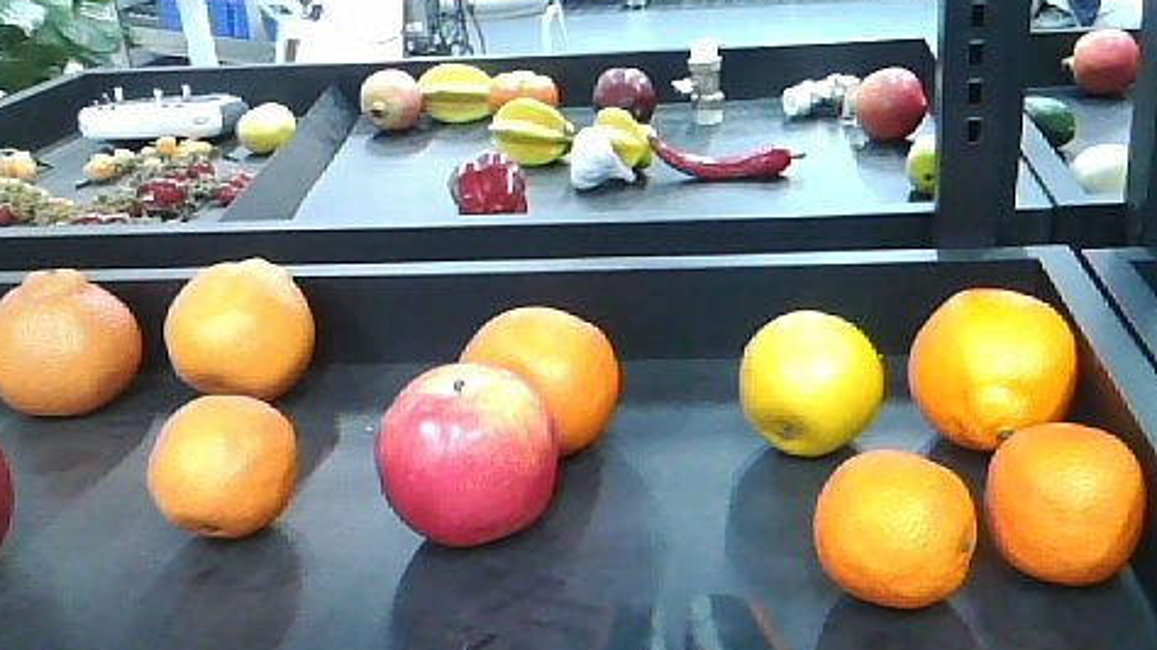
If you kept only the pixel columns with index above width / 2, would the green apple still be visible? yes
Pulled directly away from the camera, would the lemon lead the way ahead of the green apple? no
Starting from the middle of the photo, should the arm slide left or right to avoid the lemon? left
